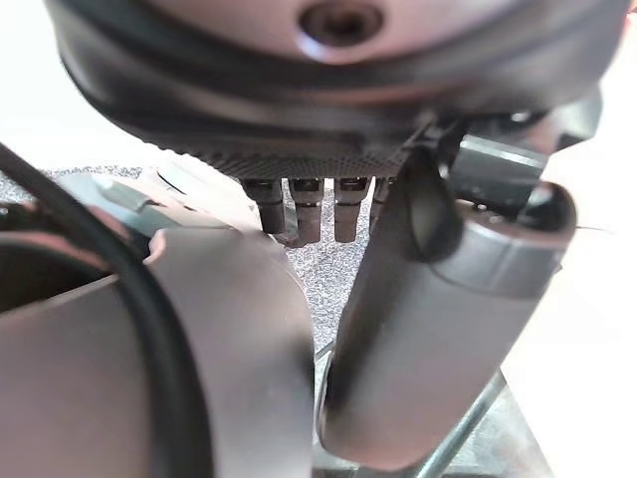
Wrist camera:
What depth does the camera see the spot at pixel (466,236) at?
56 mm.

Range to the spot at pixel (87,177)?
105 mm.

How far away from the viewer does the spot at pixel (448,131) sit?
61 mm.

